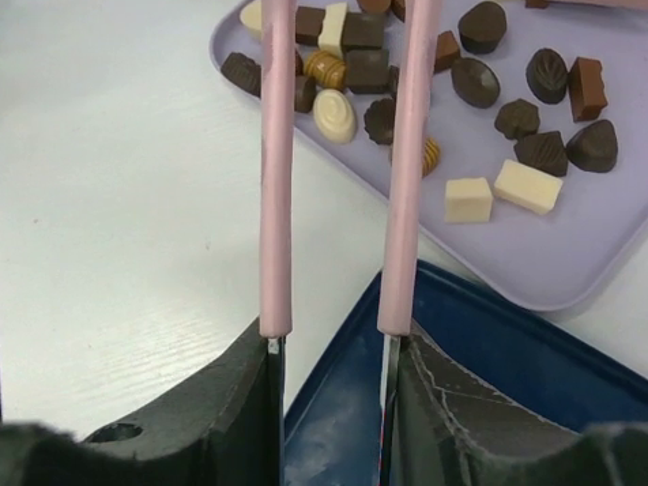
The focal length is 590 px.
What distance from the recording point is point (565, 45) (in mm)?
390

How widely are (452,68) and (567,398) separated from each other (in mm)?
213

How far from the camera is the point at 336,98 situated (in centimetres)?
38.2

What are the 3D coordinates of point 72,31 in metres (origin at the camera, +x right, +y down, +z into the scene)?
(-0.190, -0.160, 0.452)

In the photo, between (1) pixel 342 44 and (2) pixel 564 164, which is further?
(1) pixel 342 44

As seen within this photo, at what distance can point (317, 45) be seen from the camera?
40.4 centimetres

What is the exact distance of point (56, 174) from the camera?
16.12 inches

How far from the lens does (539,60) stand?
374 mm

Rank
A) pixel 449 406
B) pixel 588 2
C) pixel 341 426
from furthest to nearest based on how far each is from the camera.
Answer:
pixel 588 2 > pixel 341 426 > pixel 449 406

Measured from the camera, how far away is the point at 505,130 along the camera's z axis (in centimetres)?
36.7

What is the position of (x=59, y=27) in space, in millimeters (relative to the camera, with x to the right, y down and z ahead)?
(-202, -164, 456)

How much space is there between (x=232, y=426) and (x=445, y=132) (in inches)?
12.93

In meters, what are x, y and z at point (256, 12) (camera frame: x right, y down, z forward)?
(-0.046, -0.159, 0.411)

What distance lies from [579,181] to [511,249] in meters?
0.062

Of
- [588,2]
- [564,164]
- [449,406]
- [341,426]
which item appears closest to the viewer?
[449,406]

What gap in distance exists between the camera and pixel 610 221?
0.345 m

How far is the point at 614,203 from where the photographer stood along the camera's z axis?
0.349m

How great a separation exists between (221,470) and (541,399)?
0.287 meters

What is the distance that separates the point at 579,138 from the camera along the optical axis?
0.353 meters

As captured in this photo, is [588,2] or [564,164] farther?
[588,2]

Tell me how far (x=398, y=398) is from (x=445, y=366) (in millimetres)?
19

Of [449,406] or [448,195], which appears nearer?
[449,406]

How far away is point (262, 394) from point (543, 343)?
264 mm
